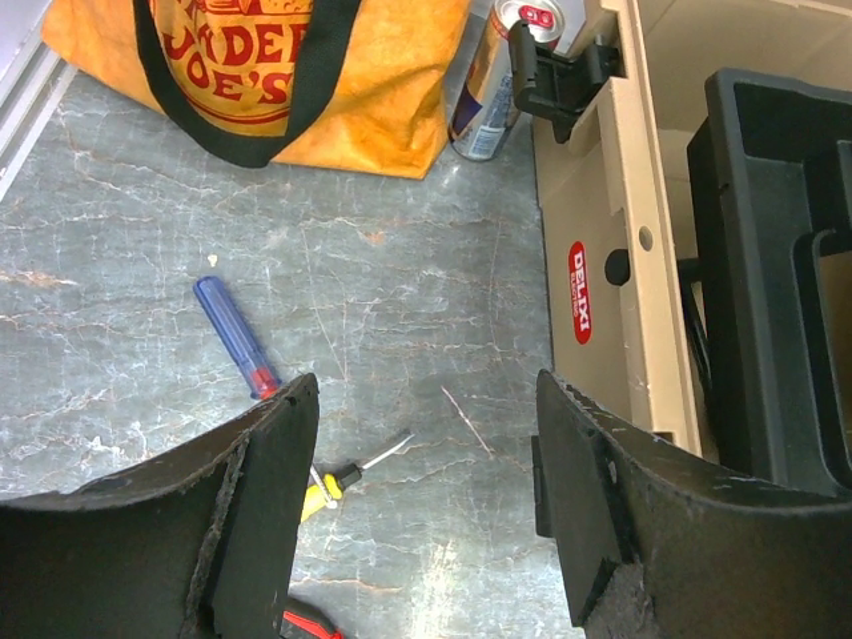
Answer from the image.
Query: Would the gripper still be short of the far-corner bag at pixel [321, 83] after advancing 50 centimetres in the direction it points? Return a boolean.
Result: false
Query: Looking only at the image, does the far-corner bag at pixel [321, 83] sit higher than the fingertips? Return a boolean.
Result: true
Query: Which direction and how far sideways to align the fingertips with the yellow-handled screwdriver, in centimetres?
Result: left by 6.7 centimetres
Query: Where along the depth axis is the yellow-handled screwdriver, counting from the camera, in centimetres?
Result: 36.8 centimetres
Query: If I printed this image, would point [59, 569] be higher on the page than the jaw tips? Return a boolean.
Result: false
